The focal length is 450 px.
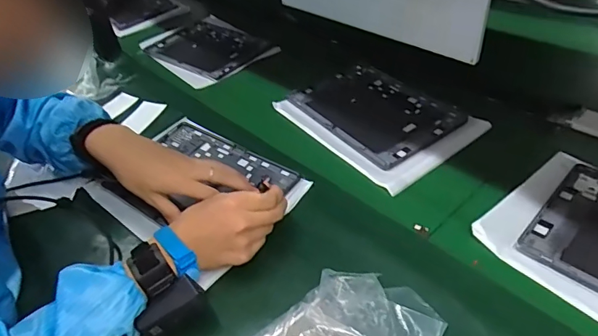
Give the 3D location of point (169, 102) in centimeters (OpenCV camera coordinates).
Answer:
(-23.2, -11.8, 80.3)

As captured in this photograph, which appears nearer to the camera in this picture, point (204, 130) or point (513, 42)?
point (204, 130)

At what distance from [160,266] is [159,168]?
0.128 m

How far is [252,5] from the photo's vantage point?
5.331ft

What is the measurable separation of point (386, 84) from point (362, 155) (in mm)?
191

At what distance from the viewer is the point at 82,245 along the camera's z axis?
0.599 m

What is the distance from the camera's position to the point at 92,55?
89.3 cm

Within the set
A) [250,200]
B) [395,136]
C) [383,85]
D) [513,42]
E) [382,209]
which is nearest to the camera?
[250,200]

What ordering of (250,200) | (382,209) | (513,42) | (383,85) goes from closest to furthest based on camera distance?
(250,200) → (382,209) → (383,85) → (513,42)

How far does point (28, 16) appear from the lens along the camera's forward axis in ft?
2.317

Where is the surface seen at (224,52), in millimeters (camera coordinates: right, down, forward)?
(-154, -240, 926)

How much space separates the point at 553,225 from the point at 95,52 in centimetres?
85.1

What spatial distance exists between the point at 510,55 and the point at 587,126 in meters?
0.292

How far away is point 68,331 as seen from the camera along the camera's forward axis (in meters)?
0.415

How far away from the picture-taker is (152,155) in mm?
539

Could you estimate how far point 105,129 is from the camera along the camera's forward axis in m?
0.551

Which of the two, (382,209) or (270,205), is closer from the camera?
(270,205)

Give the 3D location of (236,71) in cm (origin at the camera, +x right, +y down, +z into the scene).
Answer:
(-12.1, -18.7, 86.5)

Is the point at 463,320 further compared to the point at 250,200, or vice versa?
the point at 250,200

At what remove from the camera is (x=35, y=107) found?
0.608 m

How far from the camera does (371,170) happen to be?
1.997 feet

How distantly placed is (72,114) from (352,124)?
15.58 inches

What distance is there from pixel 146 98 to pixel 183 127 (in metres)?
0.136
